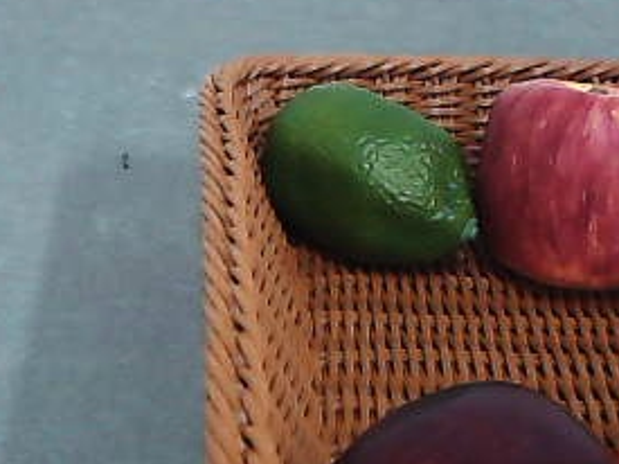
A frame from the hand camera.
estimated 3D distance, the green avocado at [368, 172] to the spot at pixel [534, 172]:
5 centimetres.
estimated 3D distance, the spot at pixel [316, 361] to the red-yellow apple at [588, 181]:
10 centimetres.
estimated 3D distance, the spot at pixel [147, 372] to the spot at pixel [471, 235]:
12 centimetres.
